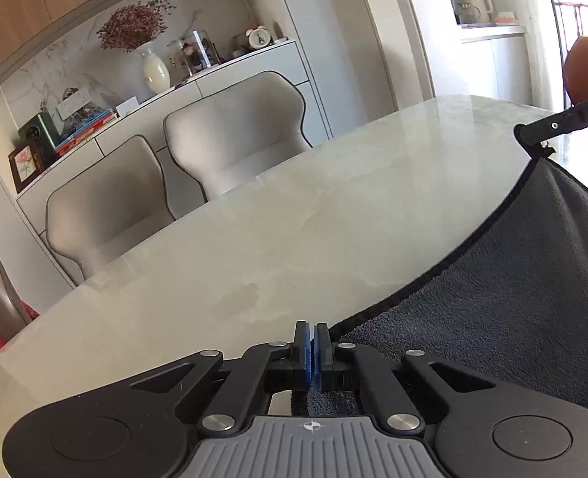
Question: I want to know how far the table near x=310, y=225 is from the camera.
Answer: About 12.5 inches from the camera.

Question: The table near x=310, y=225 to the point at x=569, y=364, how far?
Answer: The distance is about 10.2 inches.

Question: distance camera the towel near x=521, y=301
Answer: Approximately 5.9 inches.

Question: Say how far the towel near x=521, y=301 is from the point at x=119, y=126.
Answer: I get 47.5 inches.

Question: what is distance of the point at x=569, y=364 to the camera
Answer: I'd say 4.2 inches.

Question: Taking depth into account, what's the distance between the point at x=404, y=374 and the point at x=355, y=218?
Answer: That's roughly 8.9 inches.

